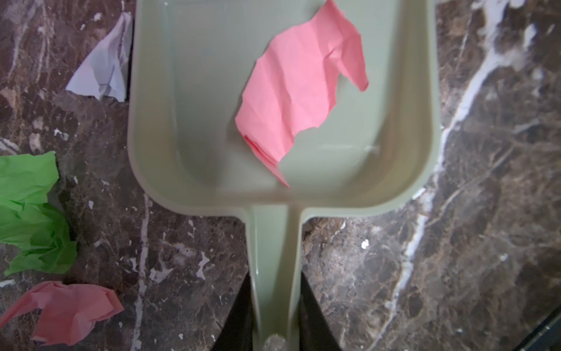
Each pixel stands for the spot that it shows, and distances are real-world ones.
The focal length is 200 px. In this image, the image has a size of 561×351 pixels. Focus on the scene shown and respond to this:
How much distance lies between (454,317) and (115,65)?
24.0cm

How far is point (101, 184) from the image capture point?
0.14 meters

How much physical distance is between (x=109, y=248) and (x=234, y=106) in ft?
0.48

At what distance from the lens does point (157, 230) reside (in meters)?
0.14

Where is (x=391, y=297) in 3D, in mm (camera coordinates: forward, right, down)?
(119, 71, 73)

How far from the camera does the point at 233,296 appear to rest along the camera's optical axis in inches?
5.42

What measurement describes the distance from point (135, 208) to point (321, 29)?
157 mm

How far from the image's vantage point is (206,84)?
10.0cm

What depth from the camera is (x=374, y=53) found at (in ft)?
0.30

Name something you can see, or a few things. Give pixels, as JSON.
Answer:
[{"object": "pale green dustpan", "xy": [188, 121]}]

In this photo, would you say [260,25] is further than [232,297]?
No

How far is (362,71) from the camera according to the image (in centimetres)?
8.9

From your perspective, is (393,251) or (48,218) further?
(48,218)

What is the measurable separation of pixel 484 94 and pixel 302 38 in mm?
93

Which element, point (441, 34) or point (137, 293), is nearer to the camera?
point (441, 34)

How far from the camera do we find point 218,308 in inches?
5.56

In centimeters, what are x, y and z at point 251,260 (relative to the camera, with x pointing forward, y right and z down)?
(7.2, -0.9, 3.1)

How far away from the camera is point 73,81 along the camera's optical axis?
0.12m
